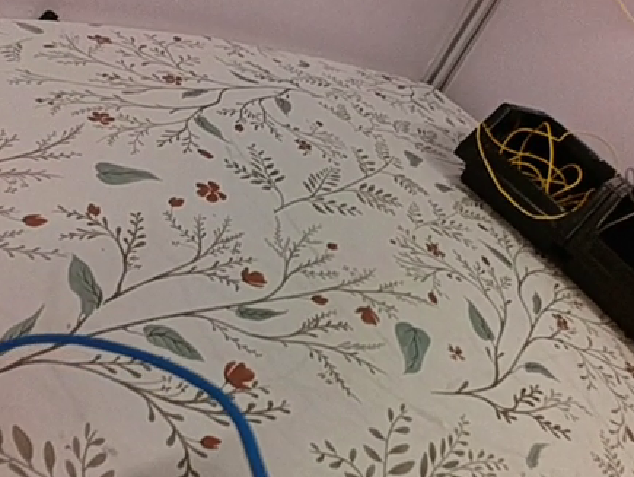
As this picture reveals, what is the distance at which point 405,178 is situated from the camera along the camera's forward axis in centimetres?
37.4

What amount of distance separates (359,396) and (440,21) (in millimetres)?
633

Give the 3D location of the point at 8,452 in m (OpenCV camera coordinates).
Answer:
(-0.088, 0.058, 0.112)

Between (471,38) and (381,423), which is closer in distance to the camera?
(381,423)

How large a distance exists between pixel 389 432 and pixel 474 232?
0.697 feet

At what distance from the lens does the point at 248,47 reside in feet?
1.52

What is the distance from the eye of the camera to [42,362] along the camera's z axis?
0.456 feet

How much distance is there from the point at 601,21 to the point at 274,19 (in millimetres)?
437

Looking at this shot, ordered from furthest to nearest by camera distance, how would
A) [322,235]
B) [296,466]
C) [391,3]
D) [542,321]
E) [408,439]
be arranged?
[391,3] → [542,321] → [322,235] → [408,439] → [296,466]

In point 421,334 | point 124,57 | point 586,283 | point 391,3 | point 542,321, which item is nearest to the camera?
point 421,334

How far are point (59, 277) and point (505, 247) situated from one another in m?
0.31

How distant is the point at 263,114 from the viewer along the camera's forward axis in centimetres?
35.1

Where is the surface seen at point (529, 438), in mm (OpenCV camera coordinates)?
(99, 94, 205)

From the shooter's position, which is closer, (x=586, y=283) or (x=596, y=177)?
(x=586, y=283)

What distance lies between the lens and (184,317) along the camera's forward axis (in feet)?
0.59

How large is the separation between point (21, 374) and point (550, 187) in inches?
17.12

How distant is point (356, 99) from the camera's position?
1.545 ft

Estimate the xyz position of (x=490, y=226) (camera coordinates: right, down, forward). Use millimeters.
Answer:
(137, -10, 377)

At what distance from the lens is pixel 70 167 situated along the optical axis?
8.49 inches

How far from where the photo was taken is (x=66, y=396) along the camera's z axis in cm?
13.4

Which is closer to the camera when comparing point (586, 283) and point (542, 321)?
point (542, 321)

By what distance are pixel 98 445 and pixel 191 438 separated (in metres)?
0.03

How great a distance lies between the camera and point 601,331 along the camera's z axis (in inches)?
12.93
